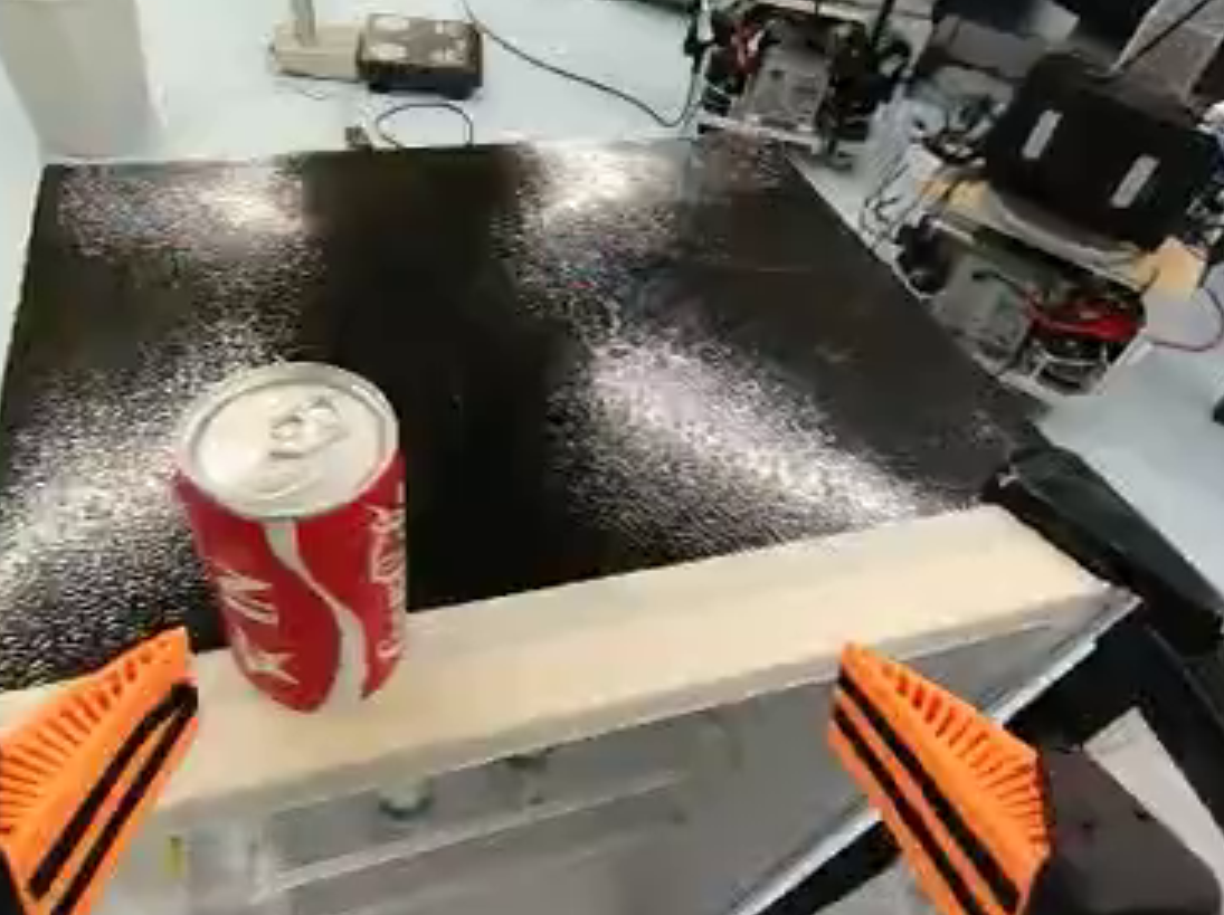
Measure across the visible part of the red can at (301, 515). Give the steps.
Real size: about 9.6 cm
Endpoints: (263, 369), (343, 674)
Size in the image = sqrt((343 - 263)^2 + (674 - 369)^2) = 315 px
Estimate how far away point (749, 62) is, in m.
2.206
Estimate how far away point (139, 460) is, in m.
0.332
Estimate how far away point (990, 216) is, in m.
1.427
